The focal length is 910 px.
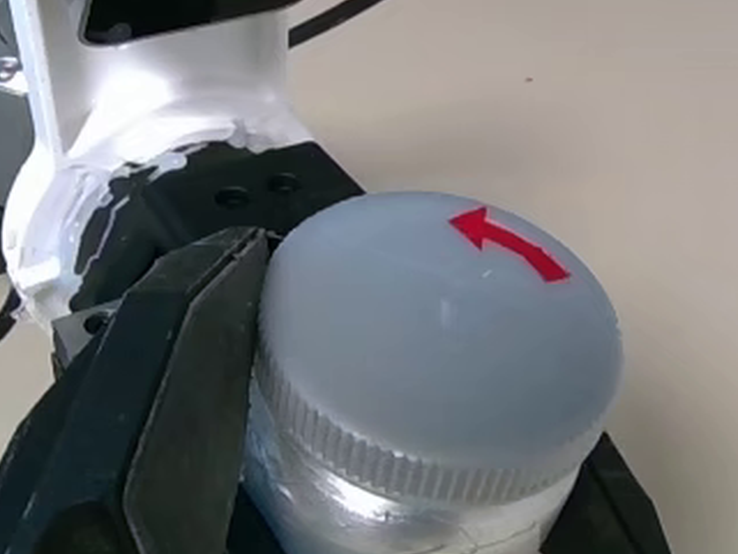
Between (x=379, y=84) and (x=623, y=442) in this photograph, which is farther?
(x=379, y=84)

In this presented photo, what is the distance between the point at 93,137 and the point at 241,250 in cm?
8.0

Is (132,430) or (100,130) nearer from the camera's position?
(132,430)

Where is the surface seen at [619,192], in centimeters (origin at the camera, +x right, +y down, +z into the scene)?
(11.9, -4.0, 42.0)

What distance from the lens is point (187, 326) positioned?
0.330 feet

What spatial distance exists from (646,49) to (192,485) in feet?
1.61

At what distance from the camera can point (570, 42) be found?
1.719 ft

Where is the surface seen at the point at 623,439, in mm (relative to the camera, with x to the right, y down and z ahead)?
(90, 57, 316)

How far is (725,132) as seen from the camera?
1.508 ft

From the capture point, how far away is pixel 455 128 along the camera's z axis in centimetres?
45.6

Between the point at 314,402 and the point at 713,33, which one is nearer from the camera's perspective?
the point at 314,402

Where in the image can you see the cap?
(439, 303)

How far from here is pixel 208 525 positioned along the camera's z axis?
0.331 ft

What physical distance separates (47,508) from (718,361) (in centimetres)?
31.1

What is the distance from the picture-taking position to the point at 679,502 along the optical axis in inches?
11.76

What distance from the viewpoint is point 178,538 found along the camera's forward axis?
3.61 inches

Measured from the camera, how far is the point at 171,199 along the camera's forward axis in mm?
176

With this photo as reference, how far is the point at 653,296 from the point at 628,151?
0.10 m
